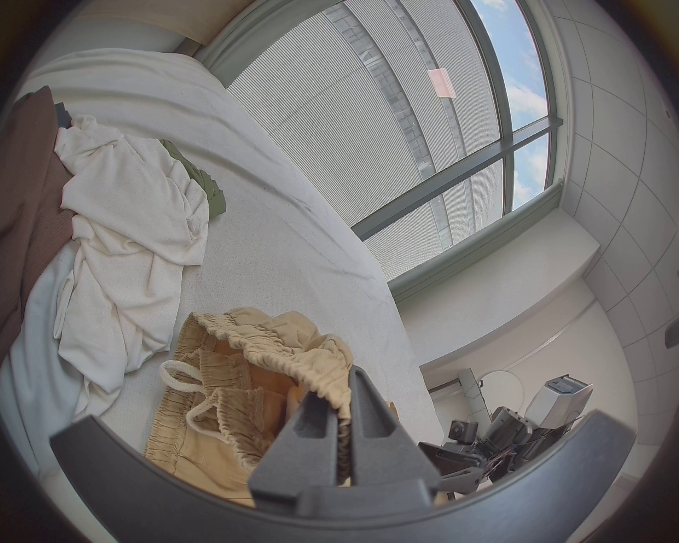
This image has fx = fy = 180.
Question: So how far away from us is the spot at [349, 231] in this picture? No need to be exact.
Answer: 119 centimeters

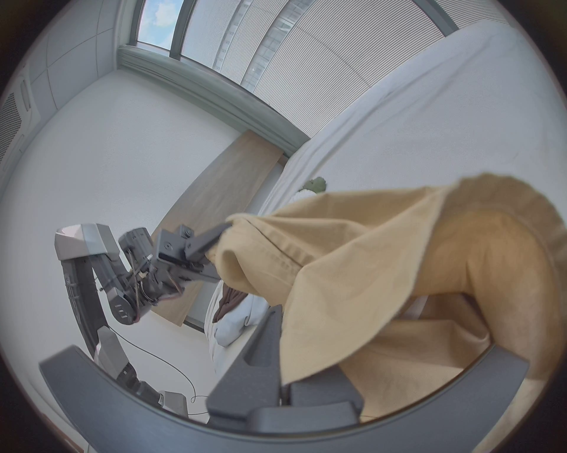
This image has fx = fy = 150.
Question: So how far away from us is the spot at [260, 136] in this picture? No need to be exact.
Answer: 124 centimeters

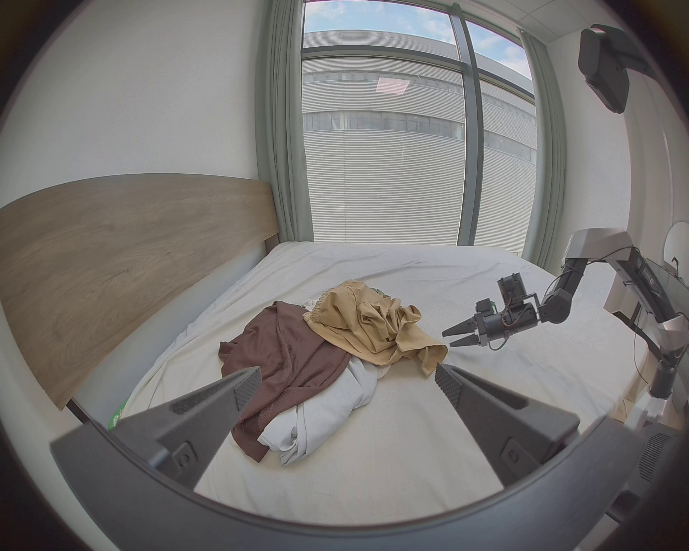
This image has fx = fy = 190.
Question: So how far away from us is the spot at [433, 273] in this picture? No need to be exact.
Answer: 85 centimeters

